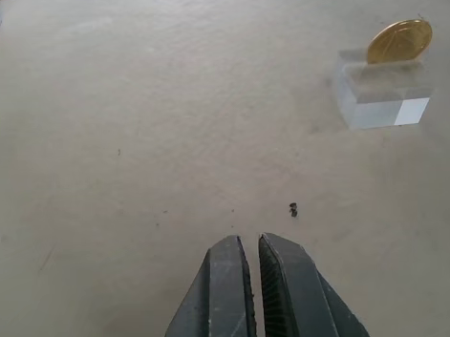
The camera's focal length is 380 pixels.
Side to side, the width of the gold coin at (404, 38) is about 1.0 inches.
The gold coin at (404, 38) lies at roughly 6.3 inches from the camera.
